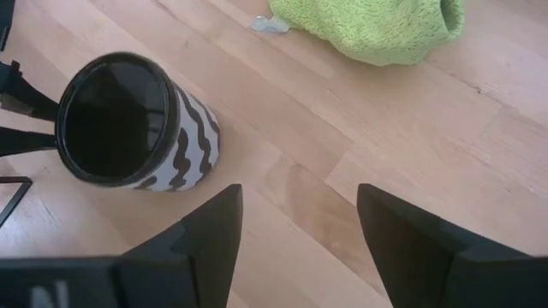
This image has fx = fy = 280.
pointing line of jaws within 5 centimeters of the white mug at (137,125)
No
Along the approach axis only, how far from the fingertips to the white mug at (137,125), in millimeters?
97
